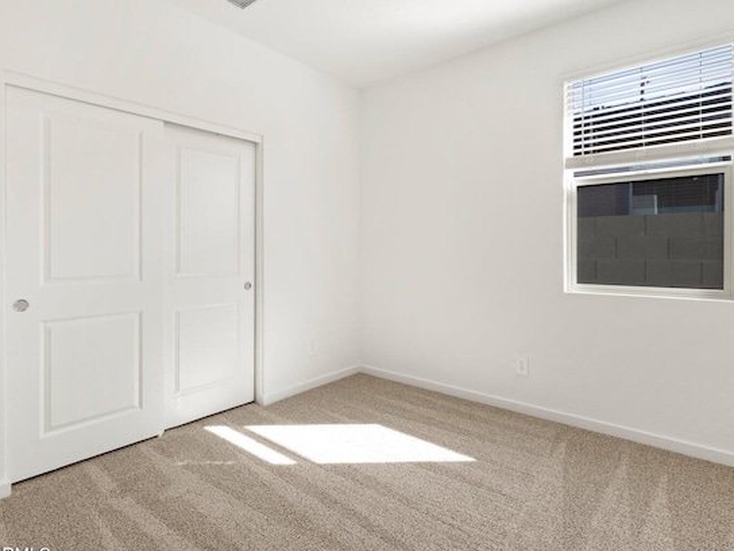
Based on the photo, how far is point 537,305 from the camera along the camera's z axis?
10.1ft

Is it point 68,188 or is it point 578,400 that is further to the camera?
point 578,400

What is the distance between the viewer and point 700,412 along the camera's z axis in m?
2.46

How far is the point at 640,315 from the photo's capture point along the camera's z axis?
2.64 metres

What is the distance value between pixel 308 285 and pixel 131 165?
1653 millimetres

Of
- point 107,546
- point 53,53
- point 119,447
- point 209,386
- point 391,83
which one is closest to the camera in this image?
point 107,546

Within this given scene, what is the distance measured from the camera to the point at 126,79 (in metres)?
2.51

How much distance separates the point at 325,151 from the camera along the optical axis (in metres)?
3.83

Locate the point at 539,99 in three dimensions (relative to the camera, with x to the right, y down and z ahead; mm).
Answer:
(1237, -1268, 2981)

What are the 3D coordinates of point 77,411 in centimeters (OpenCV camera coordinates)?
(-164, 76, 246)

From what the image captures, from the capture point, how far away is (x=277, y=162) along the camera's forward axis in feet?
11.2

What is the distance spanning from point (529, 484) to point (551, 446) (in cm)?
51

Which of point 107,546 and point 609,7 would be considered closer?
point 107,546

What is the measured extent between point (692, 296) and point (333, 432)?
2.40 metres

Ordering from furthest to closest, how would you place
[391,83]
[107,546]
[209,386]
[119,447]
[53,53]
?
[391,83] → [209,386] → [119,447] → [53,53] → [107,546]

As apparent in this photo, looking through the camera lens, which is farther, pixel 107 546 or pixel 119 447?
pixel 119 447

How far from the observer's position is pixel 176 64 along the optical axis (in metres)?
2.74

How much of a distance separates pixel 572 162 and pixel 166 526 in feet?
10.3

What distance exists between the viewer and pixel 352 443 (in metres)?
2.72

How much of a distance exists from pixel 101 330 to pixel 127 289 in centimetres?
27

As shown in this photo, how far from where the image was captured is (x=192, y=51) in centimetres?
280

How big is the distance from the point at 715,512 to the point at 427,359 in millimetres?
2119

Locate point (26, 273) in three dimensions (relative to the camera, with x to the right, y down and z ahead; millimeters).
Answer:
(-1767, -14, 2234)
